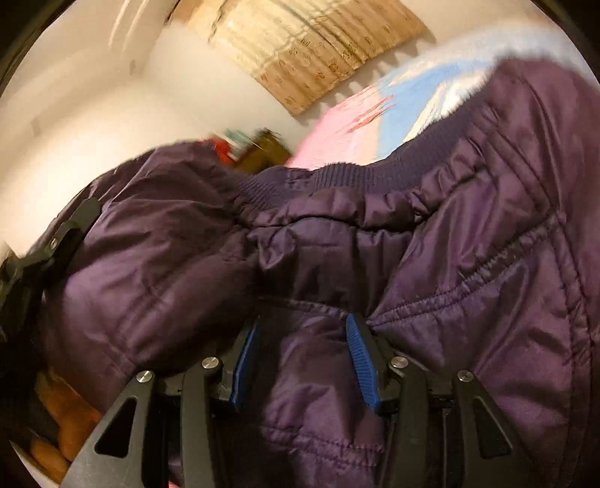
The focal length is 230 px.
Depth-wise, which is further back, the point at <324, 91> or the point at <281, 145>? -> The point at <281, 145>.
Depth difference? the point at <220, 85> vs. the point at <375, 108>. (in meters) -> Approximately 1.18 m.
The point at <224, 73> — depth (meters)? -> Approximately 1.59 m.
Out of the point at <413, 127> and the point at <135, 106>, which one is the farther away? -> The point at <135, 106>.
The point at <375, 108> is how far from the point at <135, 106> (meters)? -> Approximately 2.60 m.
